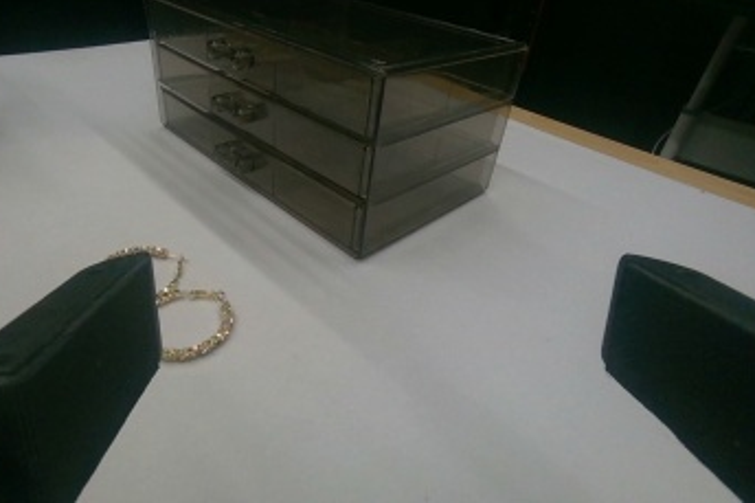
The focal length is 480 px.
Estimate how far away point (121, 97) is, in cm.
44.9
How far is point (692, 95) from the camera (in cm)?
140.1
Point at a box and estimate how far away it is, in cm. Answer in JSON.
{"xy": [341, 97], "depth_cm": 23.3}
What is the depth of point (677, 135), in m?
1.464
